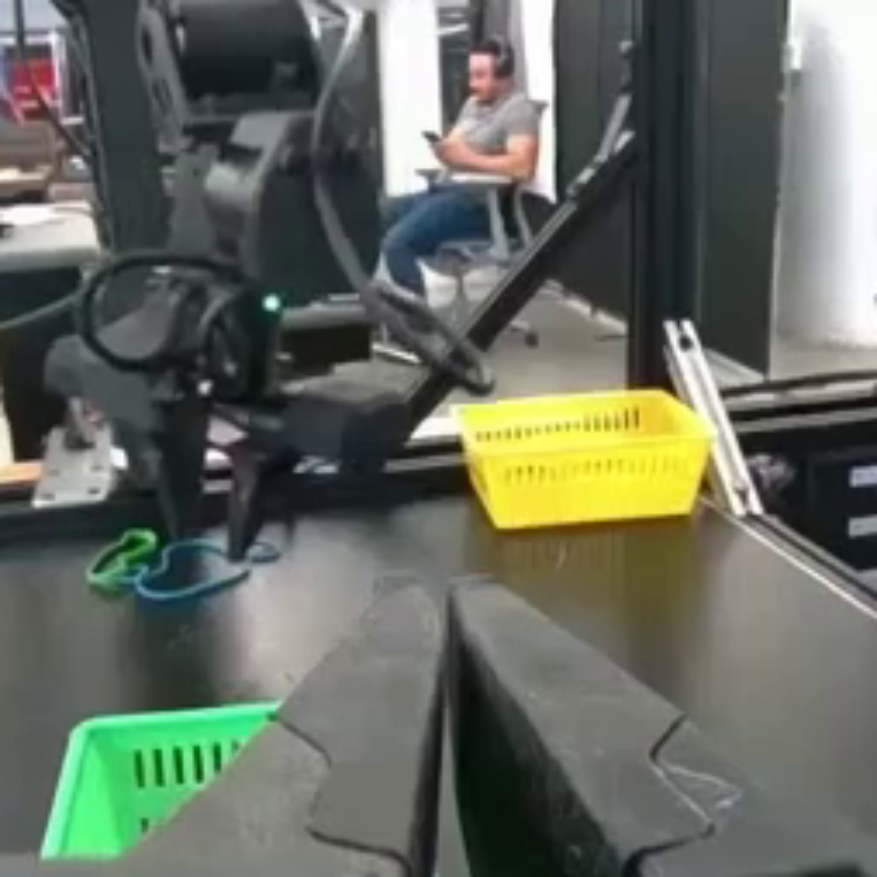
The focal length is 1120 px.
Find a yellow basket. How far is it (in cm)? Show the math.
Location: (595, 454)
Edge pixels: (468, 467), (709, 448)
Apparent span = √((709 − 468)² + (467 − 448)²) = 242 px
Physical span ≈ 15.3 cm
Distance from the camera = focal length × physical span / apparent span = 1120 × 15.3 / 242 = 70.8 cm
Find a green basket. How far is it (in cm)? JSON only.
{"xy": [150, 757], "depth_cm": 40.5}
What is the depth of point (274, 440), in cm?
54.2
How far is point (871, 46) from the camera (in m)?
3.441
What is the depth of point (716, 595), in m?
0.601
